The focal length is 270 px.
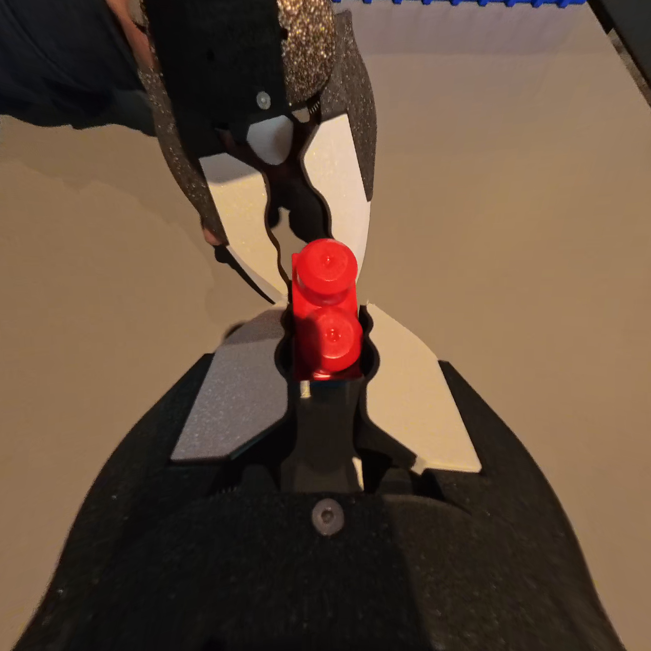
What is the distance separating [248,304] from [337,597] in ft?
0.541

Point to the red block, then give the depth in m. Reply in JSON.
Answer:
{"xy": [326, 313], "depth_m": 0.111}

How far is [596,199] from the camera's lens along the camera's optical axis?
237mm

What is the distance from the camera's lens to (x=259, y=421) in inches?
2.81

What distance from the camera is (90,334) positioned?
173 mm

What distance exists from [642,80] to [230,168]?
1.472ft

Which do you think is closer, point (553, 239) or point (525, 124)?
point (553, 239)

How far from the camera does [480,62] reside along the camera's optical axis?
271mm

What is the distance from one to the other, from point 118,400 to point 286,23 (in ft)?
0.668

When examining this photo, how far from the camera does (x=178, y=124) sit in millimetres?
117

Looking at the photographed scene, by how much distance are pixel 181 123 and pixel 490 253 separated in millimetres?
216

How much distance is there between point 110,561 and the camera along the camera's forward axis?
47mm

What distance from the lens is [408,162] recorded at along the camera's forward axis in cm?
23.1

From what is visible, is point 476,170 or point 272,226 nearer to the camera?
point 272,226

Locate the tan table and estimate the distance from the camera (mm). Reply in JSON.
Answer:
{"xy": [493, 247], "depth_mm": 216}

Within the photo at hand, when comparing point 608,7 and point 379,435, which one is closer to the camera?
point 379,435

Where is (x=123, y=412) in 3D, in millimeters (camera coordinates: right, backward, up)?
(-120, -163, -52)

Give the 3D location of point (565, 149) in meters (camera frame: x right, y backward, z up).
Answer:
(0.219, -0.250, 0.161)

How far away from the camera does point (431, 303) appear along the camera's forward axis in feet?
0.653
